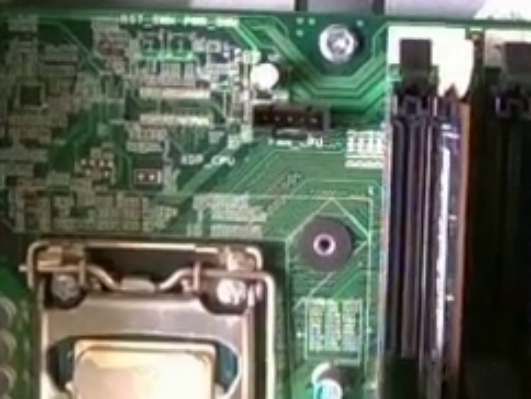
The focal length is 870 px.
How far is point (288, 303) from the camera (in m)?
0.19
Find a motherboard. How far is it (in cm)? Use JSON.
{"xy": [12, 255], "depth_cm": 18.7}
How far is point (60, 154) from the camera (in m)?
0.19
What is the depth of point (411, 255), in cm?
16.6
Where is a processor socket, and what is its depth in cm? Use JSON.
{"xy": [159, 336], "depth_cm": 18.6}
